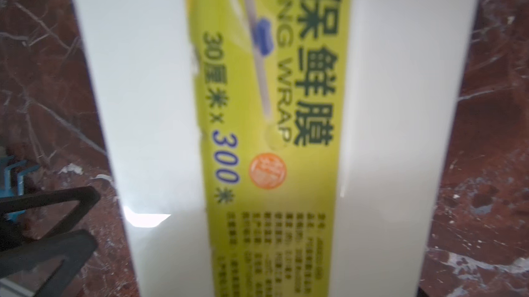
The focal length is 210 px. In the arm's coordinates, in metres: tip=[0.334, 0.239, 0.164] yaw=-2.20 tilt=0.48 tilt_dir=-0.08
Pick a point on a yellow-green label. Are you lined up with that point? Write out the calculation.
Yellow-green label: pixel (287, 285)
Where the gripper would land: (329, 196)
Offset right in the image: about 0.009 m, after correcting for the viewing angle (in raw pixels, the point is left of the landing spot)
Offset up in the image: about 0.022 m, after correcting for the viewing angle (in raw pixels, the point is below the landing spot)
Image right, in the arm's axes = (cos(yaw), sin(yaw)) = (cos(-2.20), sin(-2.20)) = (-0.589, -0.808)
Image up, in the arm's axes = (-sin(yaw), cos(yaw)) = (0.808, -0.589)
Move = offset right * image right + offset up * image up = 0.009 * (-0.589, -0.808) + 0.022 * (0.808, -0.589) = (0.012, -0.020) m
Target = tip + move = (0.334, 0.239) + (0.012, -0.020) = (0.346, 0.219) m
Distance to move = sqrt(0.012^2 + (-0.020)^2) = 0.023 m
Lined up (within 0.02 m)? 0.023 >= 0.02, so no
